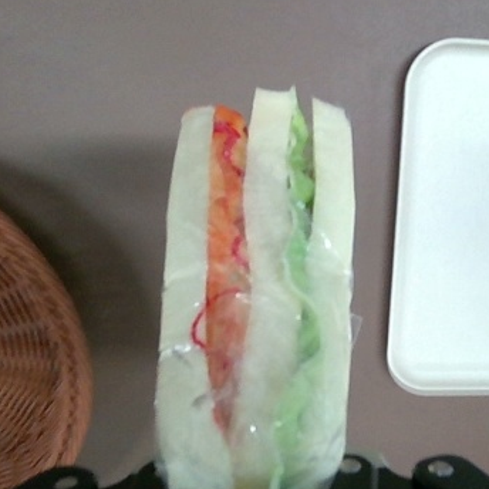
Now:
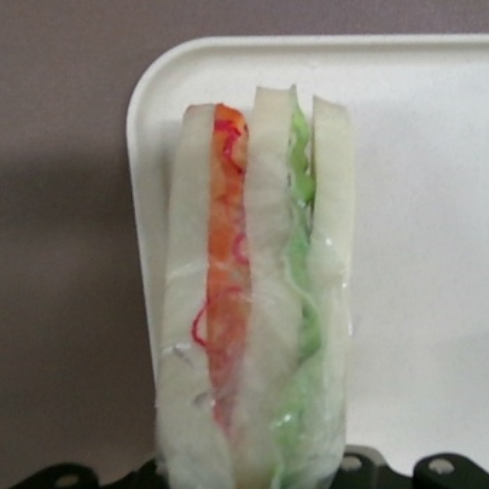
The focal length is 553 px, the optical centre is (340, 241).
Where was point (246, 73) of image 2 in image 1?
[464, 59]
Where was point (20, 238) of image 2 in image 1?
hidden
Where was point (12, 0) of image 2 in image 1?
[348, 12]
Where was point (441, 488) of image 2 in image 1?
on the gripper
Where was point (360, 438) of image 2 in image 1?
out of view
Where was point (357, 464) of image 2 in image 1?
on the gripper
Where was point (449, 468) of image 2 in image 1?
on the gripper
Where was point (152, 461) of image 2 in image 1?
on the gripper
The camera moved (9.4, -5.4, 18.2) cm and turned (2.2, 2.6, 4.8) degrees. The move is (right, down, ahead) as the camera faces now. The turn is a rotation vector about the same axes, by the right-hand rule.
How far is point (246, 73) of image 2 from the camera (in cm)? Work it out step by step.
Same point in image 1: (464, 59)
Lens distortion: small
Corrected for the turn = (464, 59) rotated by (-2.2, -2.6, -4.8) degrees = (422, 75)
Disparity in x = 422 - 246 = 176 px
Pixels from centre = 422 - 340 = 82 px
Depth = (focal length · move right - pixels from centre · move ahead) / disparity = (553 · 9.4 - 82 · 18.2) / 176 = (5198.2 - 1492.4) / 176 = 3705.8 / 176 = 21.1 cm
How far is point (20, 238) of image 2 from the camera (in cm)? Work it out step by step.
Same point in image 1: hidden, so can't triangulate
Depth ≈ 21.4 cm
